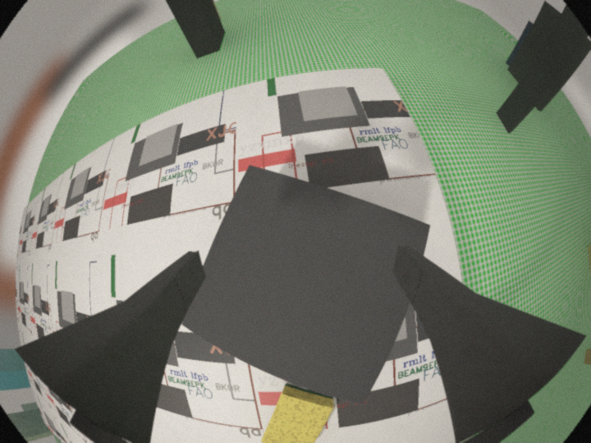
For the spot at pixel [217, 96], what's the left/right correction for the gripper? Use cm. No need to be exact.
left 14
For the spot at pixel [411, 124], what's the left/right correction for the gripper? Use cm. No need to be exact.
right 17
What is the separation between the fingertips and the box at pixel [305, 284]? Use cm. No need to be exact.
6
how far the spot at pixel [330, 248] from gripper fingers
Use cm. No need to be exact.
6
